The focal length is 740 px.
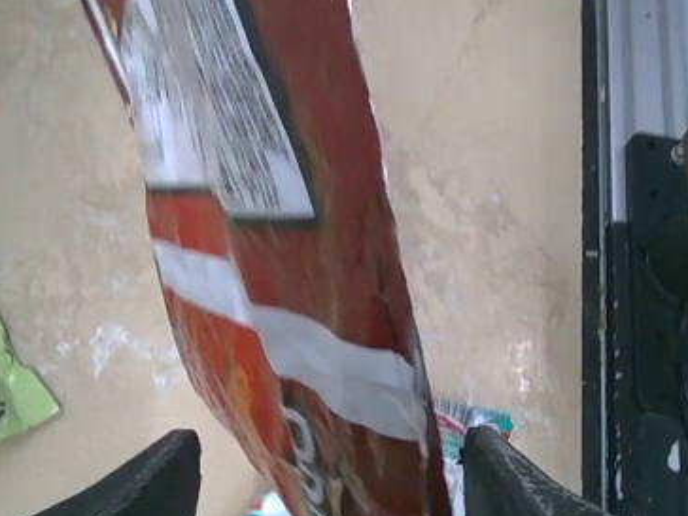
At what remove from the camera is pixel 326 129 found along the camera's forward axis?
0.308 feet

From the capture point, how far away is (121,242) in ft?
1.471

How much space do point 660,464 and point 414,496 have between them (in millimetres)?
374

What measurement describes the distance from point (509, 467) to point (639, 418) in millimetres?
360

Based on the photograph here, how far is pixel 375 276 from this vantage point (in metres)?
0.097

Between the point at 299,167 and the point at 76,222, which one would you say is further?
the point at 76,222

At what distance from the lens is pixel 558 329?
45.9 cm

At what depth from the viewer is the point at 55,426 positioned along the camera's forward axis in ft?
1.309

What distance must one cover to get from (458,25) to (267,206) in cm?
48.0

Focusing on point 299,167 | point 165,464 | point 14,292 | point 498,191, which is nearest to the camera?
point 299,167

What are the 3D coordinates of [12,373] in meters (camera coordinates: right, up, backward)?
(-0.182, -0.064, -0.404)

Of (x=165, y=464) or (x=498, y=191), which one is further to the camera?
(x=498, y=191)

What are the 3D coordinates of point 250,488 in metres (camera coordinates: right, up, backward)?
(-0.051, -0.127, -0.396)

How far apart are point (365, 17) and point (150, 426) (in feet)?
1.064

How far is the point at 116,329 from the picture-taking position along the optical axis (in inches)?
16.75

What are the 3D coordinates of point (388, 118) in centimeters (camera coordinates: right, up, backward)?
(3.1, 9.4, -51.0)

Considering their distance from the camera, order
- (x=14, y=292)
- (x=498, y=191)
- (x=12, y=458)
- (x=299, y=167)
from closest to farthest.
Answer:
1. (x=299, y=167)
2. (x=12, y=458)
3. (x=14, y=292)
4. (x=498, y=191)

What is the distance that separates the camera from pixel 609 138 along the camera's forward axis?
1.707 feet

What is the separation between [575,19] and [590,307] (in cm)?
23.8

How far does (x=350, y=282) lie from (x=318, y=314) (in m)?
0.011

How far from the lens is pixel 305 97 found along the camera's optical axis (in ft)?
0.310

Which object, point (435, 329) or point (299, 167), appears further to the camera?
point (435, 329)

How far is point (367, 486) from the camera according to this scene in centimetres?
11.4
